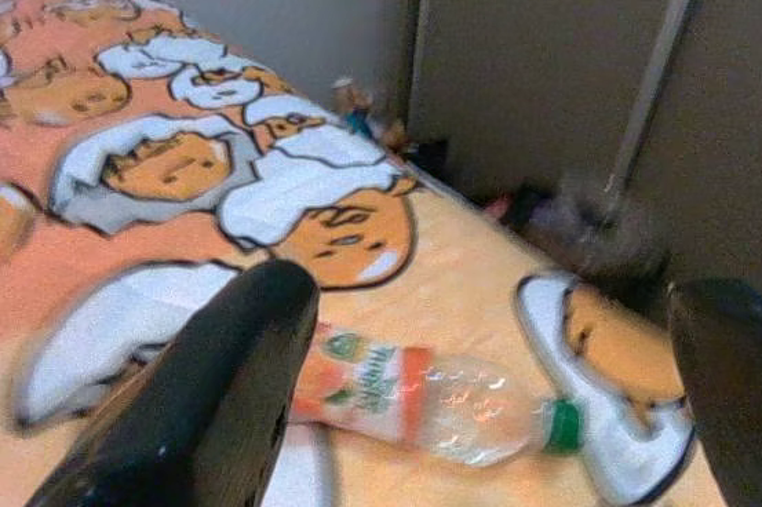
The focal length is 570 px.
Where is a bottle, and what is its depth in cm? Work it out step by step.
Location: (458, 407)
Edges: (428, 450), (453, 356)
Size in pixels = √((453 - 428)² + (450 - 356)²) = 97 px
Physical size ≈ 4.8 cm
Depth = focal length · physical size / size in pixels = 570 · 4.8 / 97 = 28.2 cm
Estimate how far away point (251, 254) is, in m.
0.40
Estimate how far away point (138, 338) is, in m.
0.32
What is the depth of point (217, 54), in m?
0.74
